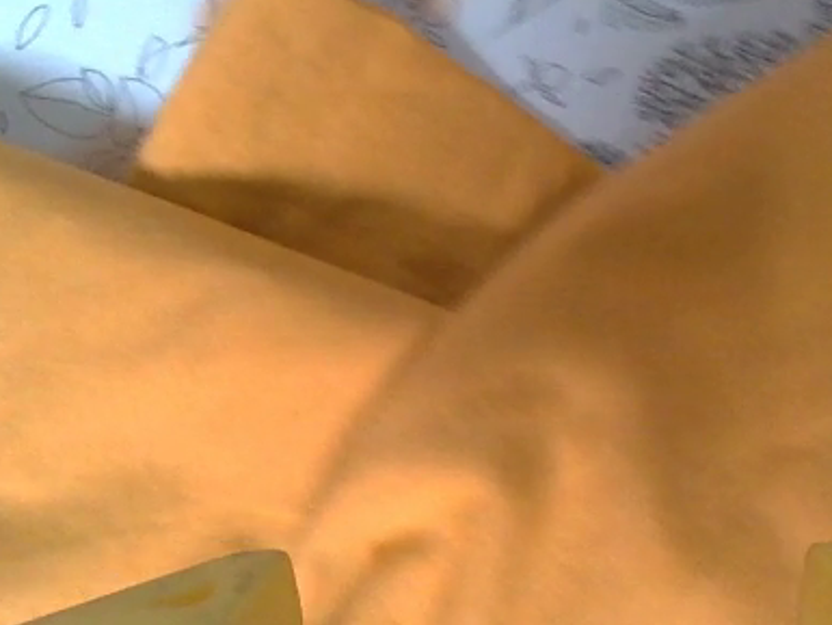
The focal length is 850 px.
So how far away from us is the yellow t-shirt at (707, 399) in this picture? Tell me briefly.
Roughly 14.1cm from the viewpoint.
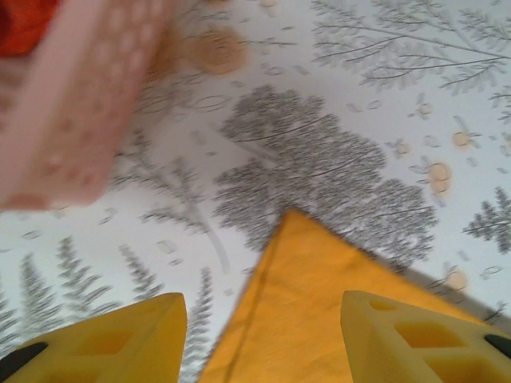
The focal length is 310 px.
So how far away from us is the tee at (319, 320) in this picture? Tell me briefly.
Roughly 15.8cm from the viewpoint.
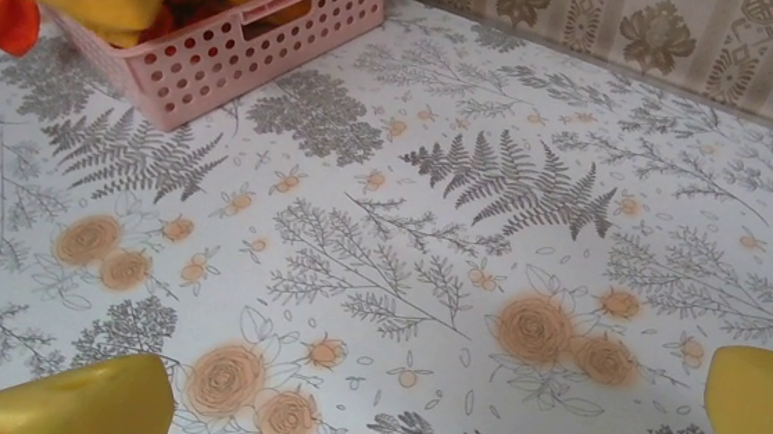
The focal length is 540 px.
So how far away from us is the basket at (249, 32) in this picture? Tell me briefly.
Roughly 43.0cm from the viewpoint.
